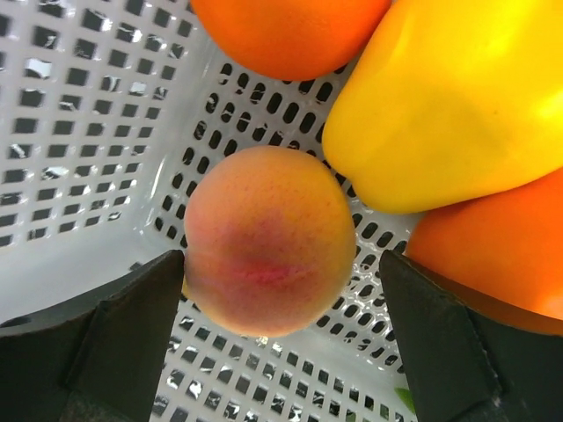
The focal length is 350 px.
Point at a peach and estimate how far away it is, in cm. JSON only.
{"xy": [268, 223], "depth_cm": 13.0}
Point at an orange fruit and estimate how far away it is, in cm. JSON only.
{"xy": [288, 40], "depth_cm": 11.4}
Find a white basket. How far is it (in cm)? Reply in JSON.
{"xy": [124, 105], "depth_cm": 15.4}
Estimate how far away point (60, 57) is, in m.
0.122
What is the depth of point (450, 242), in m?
0.124
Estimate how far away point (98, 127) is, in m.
0.150
